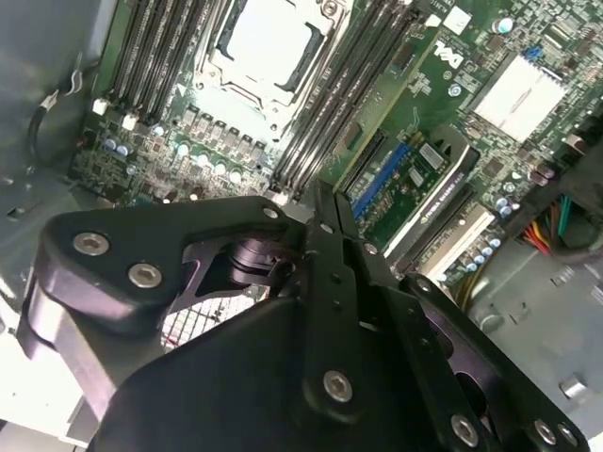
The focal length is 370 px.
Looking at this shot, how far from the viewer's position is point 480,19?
22.8cm

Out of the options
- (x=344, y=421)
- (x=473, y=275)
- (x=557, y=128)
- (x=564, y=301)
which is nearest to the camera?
(x=344, y=421)

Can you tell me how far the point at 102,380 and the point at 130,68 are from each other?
232 millimetres

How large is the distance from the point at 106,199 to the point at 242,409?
0.247m

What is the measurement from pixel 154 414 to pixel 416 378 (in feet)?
0.162

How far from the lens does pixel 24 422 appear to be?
466 millimetres

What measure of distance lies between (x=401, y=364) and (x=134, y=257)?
61 mm

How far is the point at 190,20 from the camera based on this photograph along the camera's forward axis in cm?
22.9

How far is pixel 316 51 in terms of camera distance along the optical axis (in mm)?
234

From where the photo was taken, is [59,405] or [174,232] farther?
[59,405]

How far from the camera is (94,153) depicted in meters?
0.274

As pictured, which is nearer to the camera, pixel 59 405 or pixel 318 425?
pixel 318 425

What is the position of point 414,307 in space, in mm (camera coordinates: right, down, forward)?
(30, 23, 100)

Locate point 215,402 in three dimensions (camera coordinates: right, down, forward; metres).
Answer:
(-0.014, 0.029, 0.060)

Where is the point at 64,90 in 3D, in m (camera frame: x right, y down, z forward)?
(-0.143, -0.081, 0.224)

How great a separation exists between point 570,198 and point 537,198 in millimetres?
30

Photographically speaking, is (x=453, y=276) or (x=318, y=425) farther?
(x=453, y=276)

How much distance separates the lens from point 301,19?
22.4 cm

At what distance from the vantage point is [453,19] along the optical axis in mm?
228

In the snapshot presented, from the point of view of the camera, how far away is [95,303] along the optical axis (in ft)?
0.224

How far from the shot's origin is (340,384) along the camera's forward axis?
0.216 feet

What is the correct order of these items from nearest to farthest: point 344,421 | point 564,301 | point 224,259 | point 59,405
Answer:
point 344,421 < point 224,259 < point 564,301 < point 59,405

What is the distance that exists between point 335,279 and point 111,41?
0.230m
